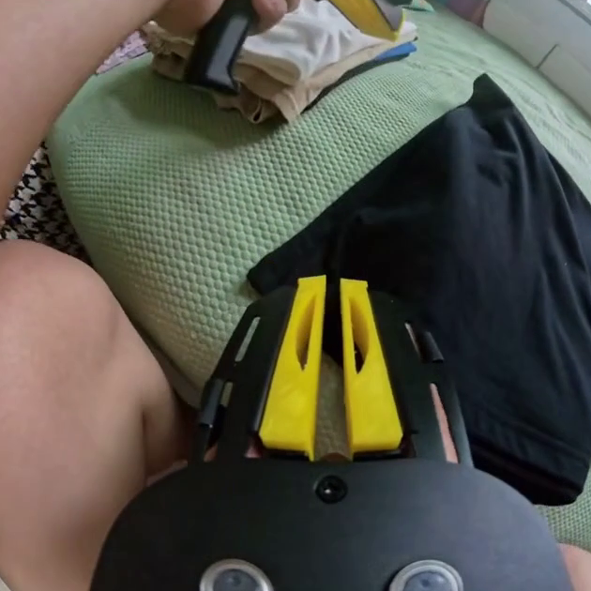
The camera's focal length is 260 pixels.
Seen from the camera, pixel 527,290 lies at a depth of 15.6 centimeters.
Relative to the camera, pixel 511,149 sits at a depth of 18.7 centimeters.
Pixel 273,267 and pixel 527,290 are 19.9 centimeters apart.
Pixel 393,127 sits 20.9 centimeters from the camera.
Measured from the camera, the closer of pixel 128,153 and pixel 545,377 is pixel 545,377.
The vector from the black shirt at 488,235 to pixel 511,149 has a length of 13.3 centimeters.
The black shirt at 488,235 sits 16.4 centimeters from the camera.
